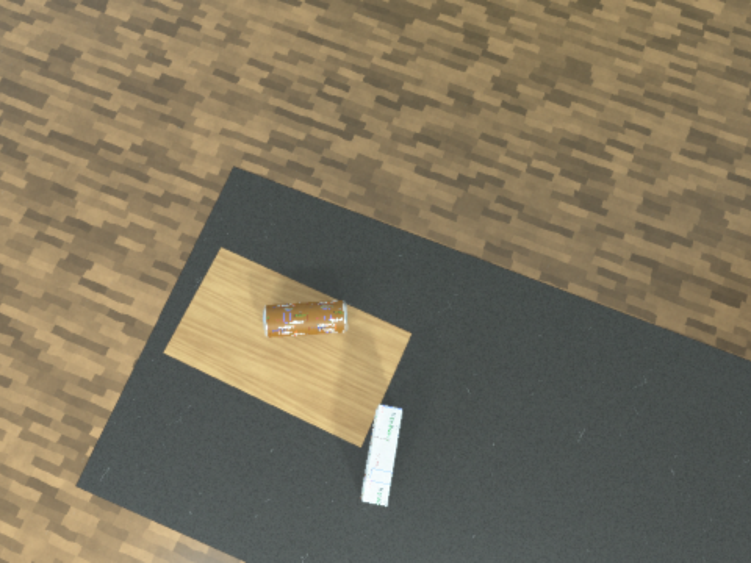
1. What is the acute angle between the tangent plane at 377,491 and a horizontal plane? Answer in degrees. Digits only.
0
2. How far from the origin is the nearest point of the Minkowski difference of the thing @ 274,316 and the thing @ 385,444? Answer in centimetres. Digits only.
13.2
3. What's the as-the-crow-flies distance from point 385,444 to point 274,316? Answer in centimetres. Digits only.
26.5
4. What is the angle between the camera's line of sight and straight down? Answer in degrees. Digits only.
16
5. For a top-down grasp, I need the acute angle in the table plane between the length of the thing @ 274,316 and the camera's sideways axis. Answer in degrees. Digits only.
5
